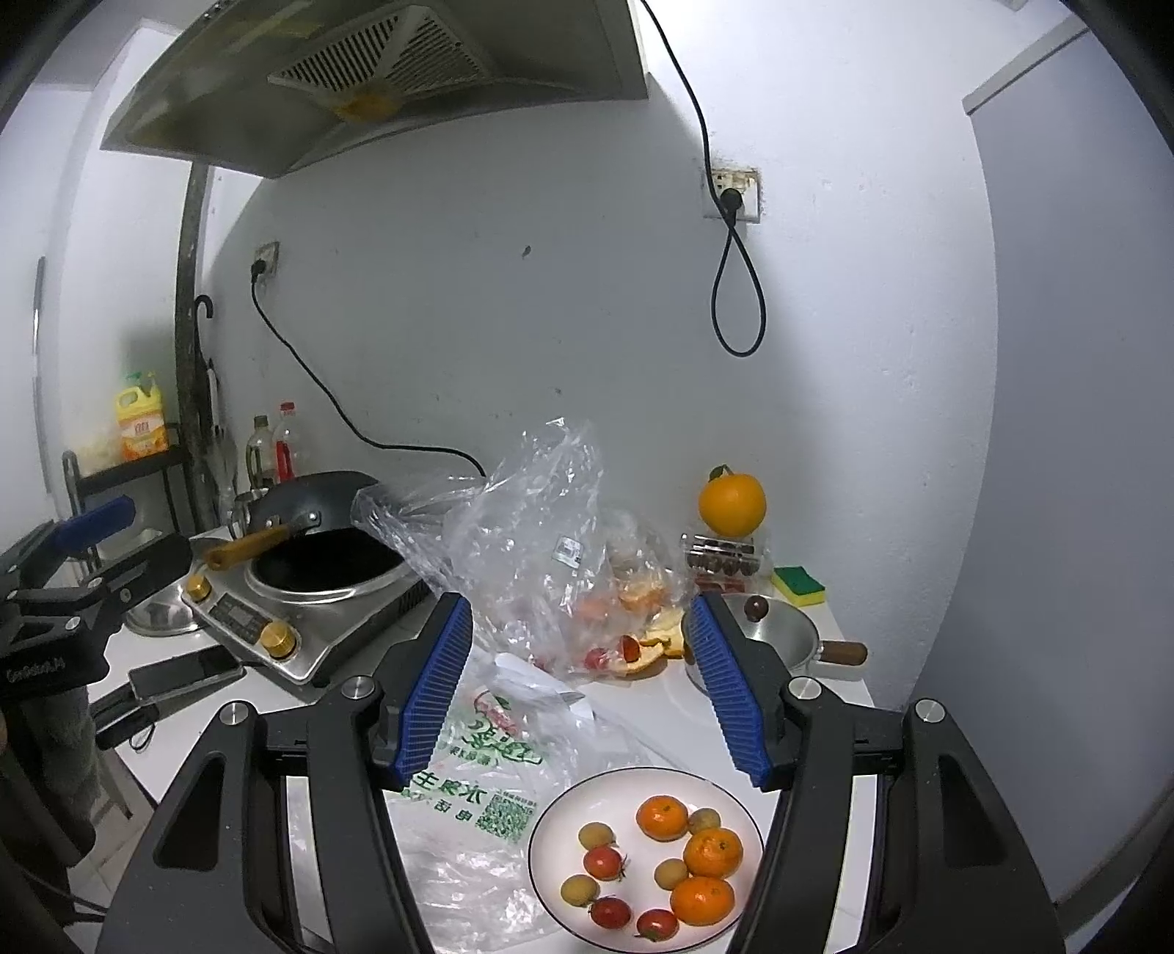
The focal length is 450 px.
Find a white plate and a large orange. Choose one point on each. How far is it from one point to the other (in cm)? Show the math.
White plate: pixel (557, 837), depth: about 27.0 cm
Large orange: pixel (731, 503), depth: about 58.4 cm
Difference in the image plane: about 33.1 cm
Depth difference = 58.4 - 27.0 = 31.4 cm
Total distance = sqrt(difference in the image plane^2 + depth difference^2) = sqrt(33.1^2 + 31.4^2) = 45.6 cm
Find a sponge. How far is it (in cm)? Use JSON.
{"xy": [799, 583], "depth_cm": 66.3}
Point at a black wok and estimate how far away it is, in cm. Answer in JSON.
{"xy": [337, 497], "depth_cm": 62.3}
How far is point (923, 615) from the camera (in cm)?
66.9
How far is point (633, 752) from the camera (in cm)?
38.2
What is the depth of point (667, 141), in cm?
57.8
